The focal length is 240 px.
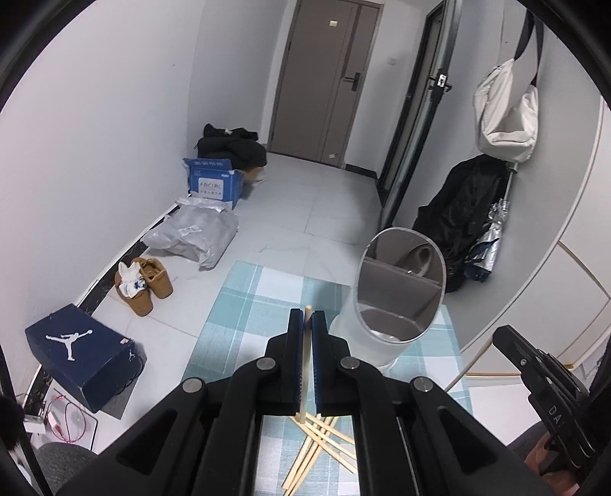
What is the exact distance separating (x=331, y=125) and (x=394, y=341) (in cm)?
245.4

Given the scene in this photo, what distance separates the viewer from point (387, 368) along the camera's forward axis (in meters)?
0.307

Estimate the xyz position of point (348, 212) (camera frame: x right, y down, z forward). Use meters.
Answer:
(0.312, -0.337, 1.627)

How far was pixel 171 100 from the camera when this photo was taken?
0.774m

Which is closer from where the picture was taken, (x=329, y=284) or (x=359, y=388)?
(x=359, y=388)

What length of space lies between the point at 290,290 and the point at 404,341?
21.7 cm

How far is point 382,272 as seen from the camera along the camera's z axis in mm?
265

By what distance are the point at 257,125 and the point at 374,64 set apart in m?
1.372

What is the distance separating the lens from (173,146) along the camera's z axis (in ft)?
3.136

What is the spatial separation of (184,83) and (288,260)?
1.058 meters

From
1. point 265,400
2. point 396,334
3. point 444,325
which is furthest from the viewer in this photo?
point 444,325

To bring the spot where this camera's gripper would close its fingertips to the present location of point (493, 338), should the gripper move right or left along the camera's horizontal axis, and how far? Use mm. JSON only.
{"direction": "right", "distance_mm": 151}

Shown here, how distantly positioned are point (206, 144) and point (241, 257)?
2.106 ft

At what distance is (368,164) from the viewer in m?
2.362

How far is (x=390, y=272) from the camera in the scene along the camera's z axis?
263 millimetres

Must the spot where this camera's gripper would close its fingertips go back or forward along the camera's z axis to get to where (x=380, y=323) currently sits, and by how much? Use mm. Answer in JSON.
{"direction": "forward", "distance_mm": 124}

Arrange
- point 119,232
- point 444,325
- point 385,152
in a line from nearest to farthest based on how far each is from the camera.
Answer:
point 444,325, point 119,232, point 385,152

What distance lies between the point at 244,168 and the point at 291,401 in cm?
132.5

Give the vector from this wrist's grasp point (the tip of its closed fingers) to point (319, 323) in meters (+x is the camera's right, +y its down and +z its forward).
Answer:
(0.007, -0.006, -0.027)

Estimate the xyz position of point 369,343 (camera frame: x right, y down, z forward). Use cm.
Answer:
(7.4, 9.4, 24.8)

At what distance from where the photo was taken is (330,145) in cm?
232.1

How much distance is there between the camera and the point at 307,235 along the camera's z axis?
1307 millimetres

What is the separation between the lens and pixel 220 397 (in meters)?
0.063

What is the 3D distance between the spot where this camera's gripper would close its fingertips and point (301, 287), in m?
0.278

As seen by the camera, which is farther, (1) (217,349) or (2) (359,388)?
(1) (217,349)

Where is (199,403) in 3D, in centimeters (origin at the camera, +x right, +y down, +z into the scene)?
(-3.1, 4.2, 5.5)

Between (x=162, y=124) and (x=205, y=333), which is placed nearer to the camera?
(x=205, y=333)
